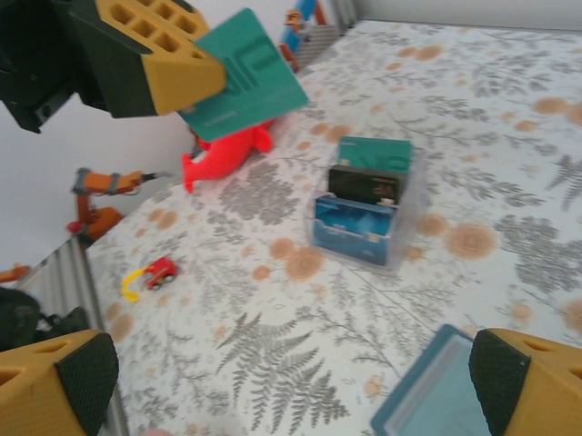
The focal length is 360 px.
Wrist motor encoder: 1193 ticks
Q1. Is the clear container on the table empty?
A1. No, there are cards standing in it.

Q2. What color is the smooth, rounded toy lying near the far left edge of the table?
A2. Red

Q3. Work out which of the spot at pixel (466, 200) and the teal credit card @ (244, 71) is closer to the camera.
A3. the teal credit card @ (244, 71)

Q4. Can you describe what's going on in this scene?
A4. A robot gripper holds a flat card above a table covered with a fern and flower patterned cloth. A clear container with more cards stands on the table, along with a couple of small toys and a pale blue tray-like object. Parts of other robotic equipment are visible along the left side.

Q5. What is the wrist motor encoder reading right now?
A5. 1193 ticks

